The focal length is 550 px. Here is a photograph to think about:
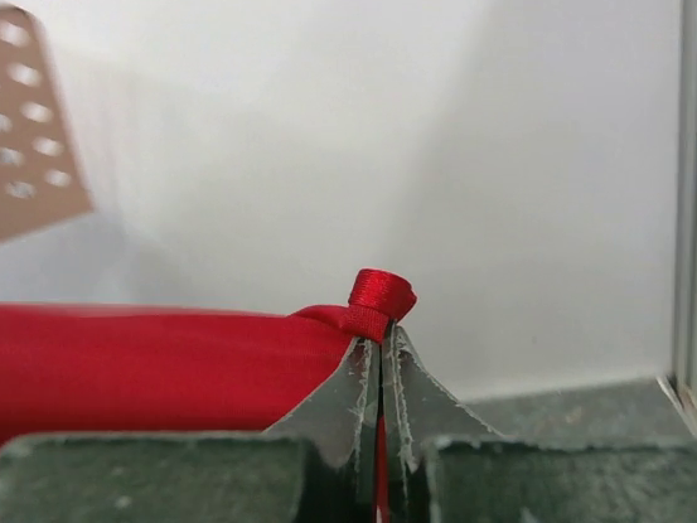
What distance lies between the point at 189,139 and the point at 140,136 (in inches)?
2.73

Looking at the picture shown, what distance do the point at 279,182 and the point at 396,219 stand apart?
0.172 m

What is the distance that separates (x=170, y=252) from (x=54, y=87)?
0.285 meters

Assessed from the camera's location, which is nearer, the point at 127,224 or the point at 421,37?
the point at 421,37

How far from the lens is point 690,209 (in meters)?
0.684

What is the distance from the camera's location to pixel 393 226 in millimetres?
777

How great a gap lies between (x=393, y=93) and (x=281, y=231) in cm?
25.5

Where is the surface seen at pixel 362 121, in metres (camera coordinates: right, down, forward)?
(0.020, -0.183, 0.719)

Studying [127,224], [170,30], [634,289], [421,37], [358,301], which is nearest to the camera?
[358,301]

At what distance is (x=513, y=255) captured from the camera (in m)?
0.769

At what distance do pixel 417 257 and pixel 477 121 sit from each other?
210 millimetres

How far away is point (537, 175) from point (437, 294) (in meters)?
0.225

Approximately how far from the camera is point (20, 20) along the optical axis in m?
0.587

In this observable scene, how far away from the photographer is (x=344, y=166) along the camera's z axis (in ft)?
2.460

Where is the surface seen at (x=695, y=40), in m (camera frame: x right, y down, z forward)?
(0.399, -0.254, 0.600)

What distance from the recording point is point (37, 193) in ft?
2.242

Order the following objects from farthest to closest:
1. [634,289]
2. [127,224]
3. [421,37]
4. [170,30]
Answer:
[127,224]
[634,289]
[170,30]
[421,37]

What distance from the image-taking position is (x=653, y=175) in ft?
2.266

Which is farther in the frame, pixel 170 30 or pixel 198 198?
pixel 198 198

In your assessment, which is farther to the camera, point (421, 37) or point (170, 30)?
point (170, 30)

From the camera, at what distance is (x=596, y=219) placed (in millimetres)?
728

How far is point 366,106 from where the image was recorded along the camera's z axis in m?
0.710

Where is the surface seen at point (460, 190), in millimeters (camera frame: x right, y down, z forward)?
(155, -97, 740)
